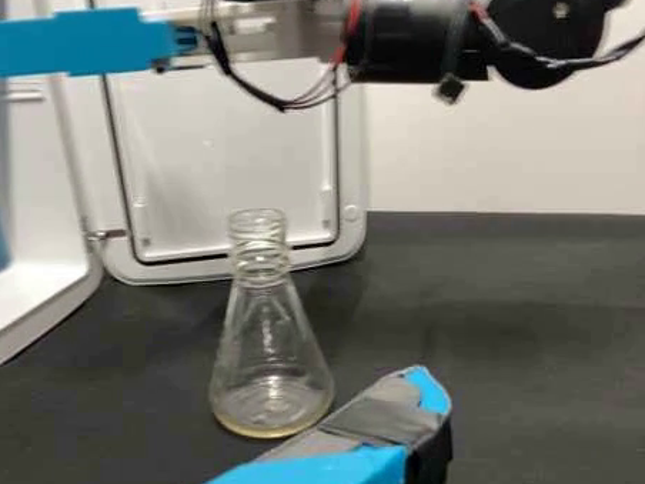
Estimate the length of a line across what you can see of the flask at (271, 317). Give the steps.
Real span ~ 13.9 cm
Edges: (271, 209), (271, 437)
Apparent span = 437 - 209 = 228 px
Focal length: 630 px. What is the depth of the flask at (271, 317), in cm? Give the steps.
Depth = focal length * real span / apparent span = 630 * 13.9 / 228 = 38.4 cm
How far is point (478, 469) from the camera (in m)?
0.366
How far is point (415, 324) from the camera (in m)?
0.539
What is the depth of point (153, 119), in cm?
57.8
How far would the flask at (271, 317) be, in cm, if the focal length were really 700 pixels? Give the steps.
Depth = focal length * real span / apparent span = 700 * 13.9 / 228 = 42.7 cm
